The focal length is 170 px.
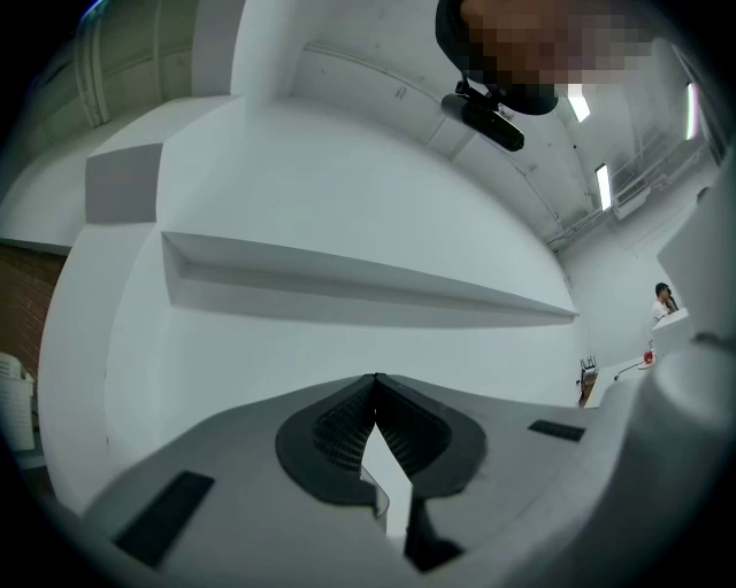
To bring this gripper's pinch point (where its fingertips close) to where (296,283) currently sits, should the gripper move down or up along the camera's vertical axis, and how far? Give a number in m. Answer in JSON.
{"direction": "up", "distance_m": 0.083}

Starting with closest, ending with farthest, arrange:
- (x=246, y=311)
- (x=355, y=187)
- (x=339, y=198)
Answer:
(x=246, y=311)
(x=339, y=198)
(x=355, y=187)

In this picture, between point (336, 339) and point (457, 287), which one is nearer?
point (336, 339)

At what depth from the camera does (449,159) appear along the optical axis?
145.0 cm

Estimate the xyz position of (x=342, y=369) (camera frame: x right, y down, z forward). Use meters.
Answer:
(-0.081, 0.228, 0.484)

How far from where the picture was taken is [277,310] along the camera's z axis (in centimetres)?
47.5

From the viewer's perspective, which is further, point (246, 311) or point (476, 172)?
point (476, 172)

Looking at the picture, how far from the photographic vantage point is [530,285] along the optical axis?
1002 mm

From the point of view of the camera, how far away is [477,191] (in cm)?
132.5

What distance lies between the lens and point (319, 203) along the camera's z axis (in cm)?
48.8

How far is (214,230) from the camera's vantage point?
0.327 metres

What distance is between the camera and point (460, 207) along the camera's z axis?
93.7 cm

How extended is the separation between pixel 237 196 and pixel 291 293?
0.330 metres

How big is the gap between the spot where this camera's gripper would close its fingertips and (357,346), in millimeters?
439

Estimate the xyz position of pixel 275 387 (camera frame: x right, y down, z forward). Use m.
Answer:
(-0.250, 0.254, 0.394)

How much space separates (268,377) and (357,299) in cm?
36.2

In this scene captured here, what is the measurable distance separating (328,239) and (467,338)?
0.738 meters

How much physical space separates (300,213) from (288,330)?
0.337 metres

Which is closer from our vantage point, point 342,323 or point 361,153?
point 342,323

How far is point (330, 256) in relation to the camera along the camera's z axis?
17.55 inches

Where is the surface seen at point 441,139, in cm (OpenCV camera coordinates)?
(68.2, -146.1, 126.5)

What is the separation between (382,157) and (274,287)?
2.875ft

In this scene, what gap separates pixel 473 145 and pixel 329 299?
2.057 metres

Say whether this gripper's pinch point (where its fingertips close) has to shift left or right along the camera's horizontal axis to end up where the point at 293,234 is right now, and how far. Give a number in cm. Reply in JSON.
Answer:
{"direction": "left", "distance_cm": 20.1}

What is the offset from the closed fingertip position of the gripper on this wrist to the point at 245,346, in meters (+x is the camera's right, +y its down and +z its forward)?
(-0.344, 0.094, 0.292)

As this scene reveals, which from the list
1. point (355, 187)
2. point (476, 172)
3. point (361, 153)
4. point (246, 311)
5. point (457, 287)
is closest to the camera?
point (246, 311)

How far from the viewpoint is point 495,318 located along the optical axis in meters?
0.899
